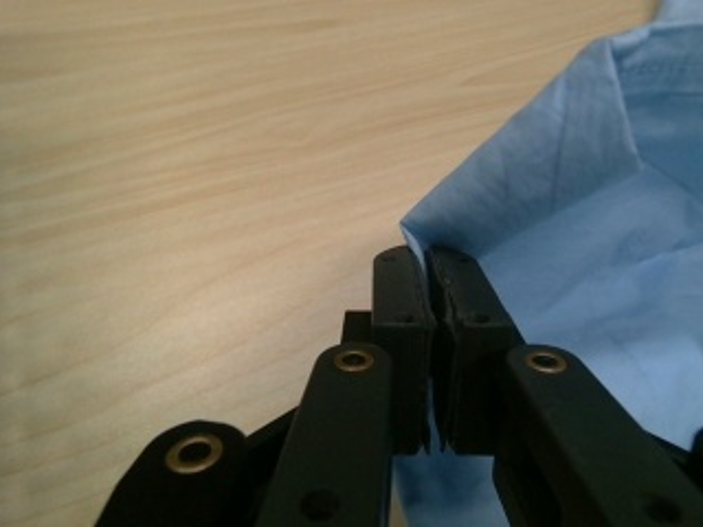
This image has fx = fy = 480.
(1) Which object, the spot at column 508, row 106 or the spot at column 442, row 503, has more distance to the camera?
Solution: The spot at column 508, row 106.
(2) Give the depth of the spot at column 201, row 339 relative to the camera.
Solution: Approx. 13.9 centimetres.
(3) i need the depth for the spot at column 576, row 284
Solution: Approx. 14.4 centimetres.
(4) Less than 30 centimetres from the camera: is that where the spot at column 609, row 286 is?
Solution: Yes.
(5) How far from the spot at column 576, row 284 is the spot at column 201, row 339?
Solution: Approx. 11.4 centimetres.
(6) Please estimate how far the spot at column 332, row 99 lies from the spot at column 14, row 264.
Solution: Approx. 12.3 centimetres.
